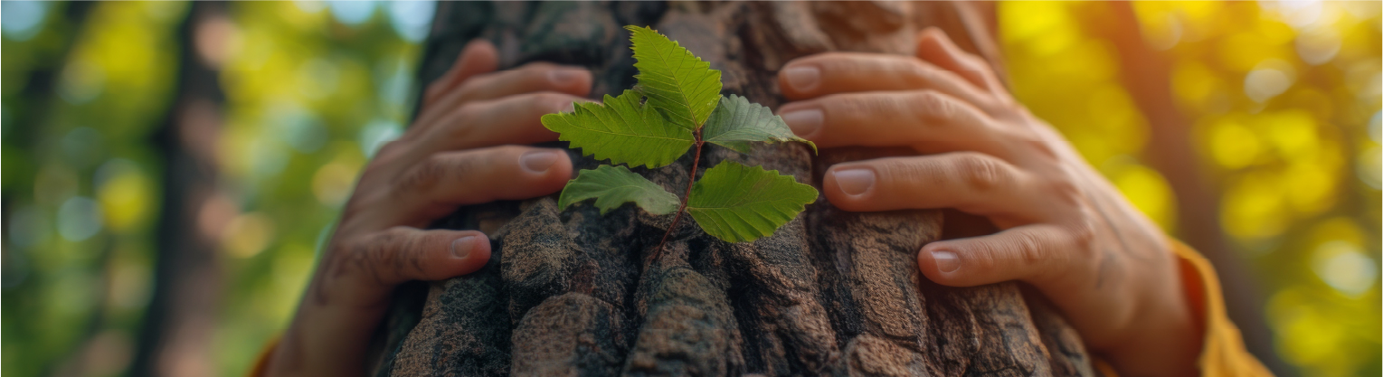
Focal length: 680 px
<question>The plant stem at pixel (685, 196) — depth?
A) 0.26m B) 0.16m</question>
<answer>A) 0.26m</answer>
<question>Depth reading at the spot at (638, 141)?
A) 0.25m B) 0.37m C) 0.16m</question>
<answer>A) 0.25m</answer>
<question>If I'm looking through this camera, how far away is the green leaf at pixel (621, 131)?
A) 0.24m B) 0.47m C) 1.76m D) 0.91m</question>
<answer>A) 0.24m</answer>
